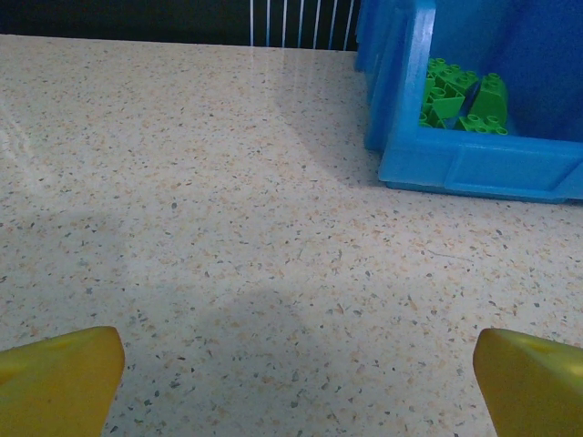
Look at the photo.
What depth would a depth sensor at the camera report for the green bricks at pixel 460,96, in cm? No need to be exact.

29

What depth would a depth sensor at the camera report for the point at 7,219, in cm? No need to be exact.

21

What depth would a depth sensor at the camera report for the point at 563,391, in cm? No need to be exact.

6

